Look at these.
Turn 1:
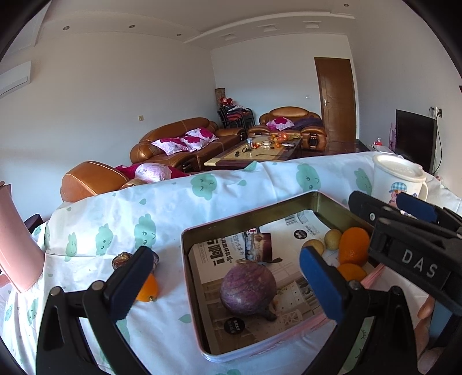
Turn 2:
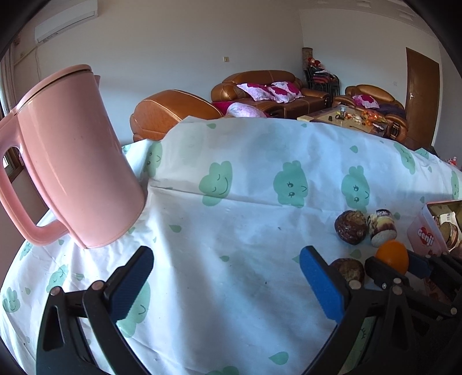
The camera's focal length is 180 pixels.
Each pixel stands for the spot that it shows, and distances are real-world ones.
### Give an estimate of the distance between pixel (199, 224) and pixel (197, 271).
Approximately 0.06m

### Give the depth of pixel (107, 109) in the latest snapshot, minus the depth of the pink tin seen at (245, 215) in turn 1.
1.28m

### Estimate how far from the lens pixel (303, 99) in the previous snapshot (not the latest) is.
Approximately 3.37m

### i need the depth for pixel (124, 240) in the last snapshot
Approximately 0.19m

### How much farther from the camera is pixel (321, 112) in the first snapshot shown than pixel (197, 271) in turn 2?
3.22m

